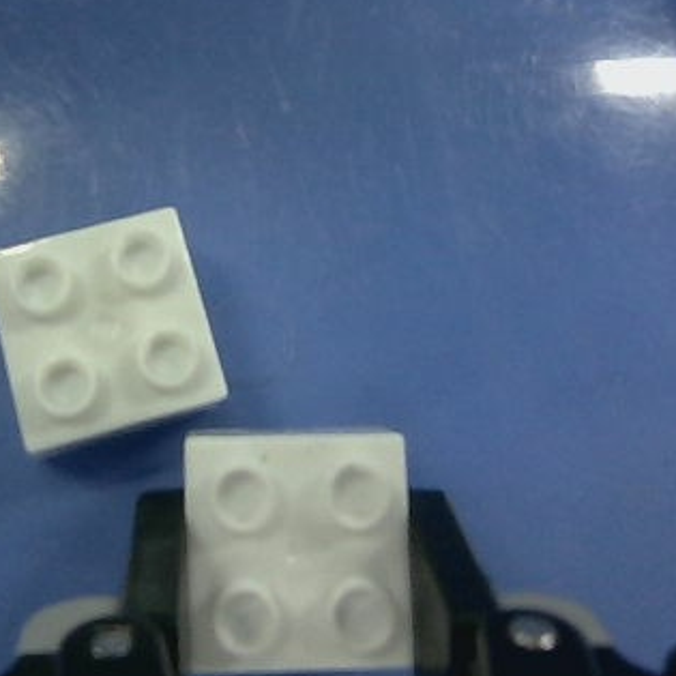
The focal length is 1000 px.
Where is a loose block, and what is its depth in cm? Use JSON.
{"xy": [104, 327], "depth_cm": 15.7}
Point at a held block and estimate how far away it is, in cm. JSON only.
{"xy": [297, 552], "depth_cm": 14.1}
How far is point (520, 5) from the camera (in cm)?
20.4
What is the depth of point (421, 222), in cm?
18.8
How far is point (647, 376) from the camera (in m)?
0.183
